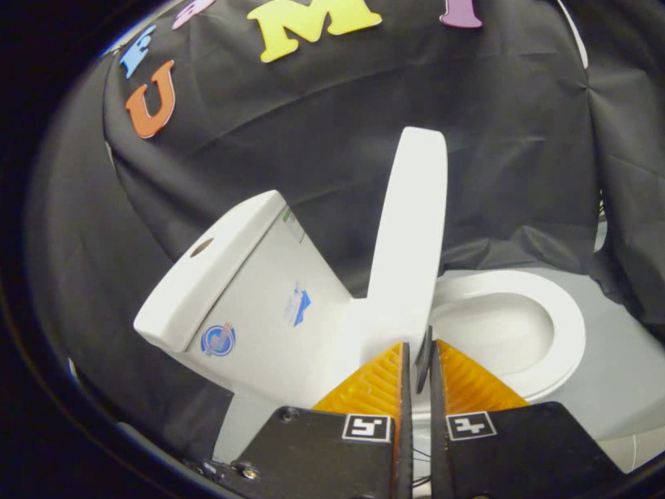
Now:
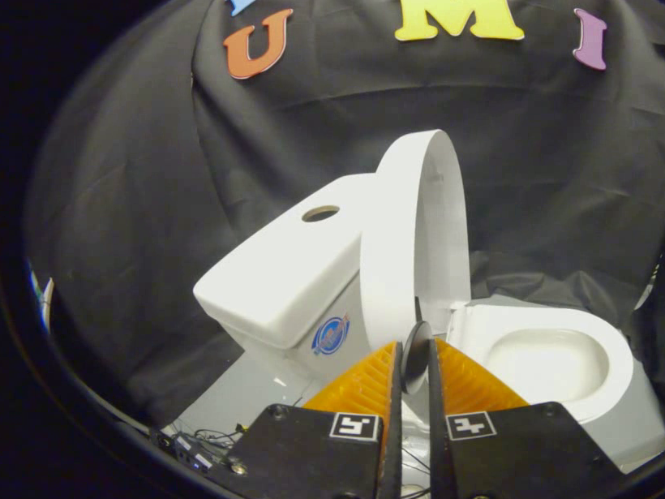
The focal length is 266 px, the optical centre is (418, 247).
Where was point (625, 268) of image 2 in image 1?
[568, 212]
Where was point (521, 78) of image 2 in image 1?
[394, 59]
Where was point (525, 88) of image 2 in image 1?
[401, 68]
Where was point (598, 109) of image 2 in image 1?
[483, 66]
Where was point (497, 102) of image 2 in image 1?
[378, 89]
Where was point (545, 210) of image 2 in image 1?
[464, 178]
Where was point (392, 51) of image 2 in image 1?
[264, 74]
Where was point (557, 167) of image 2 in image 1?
[460, 133]
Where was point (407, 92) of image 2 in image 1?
[291, 106]
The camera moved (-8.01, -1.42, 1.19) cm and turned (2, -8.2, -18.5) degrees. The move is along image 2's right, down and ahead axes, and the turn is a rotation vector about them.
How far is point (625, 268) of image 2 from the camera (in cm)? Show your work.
Match in image 1: (568, 212)
Lens distortion: too large to triangulate
Estimated depth ≈ 75.6 cm
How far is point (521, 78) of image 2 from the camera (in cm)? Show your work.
Match in image 1: (394, 59)
Lens distortion: too large to triangulate
Estimated depth ≈ 53.7 cm
